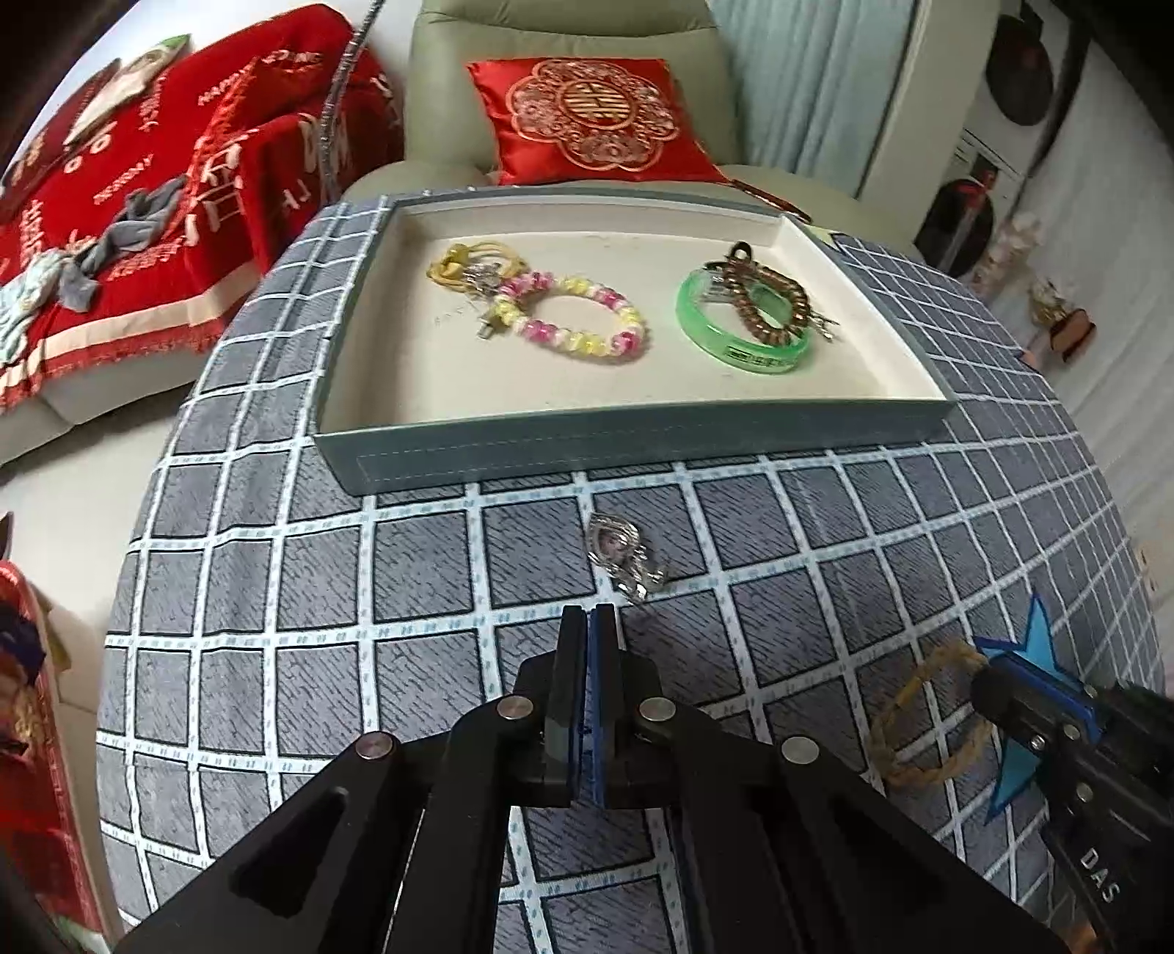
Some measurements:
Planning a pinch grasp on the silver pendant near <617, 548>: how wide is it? Approx. 17 mm.
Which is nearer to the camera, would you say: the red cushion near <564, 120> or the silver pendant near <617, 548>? The silver pendant.
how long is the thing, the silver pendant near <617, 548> Approx. 33 mm.
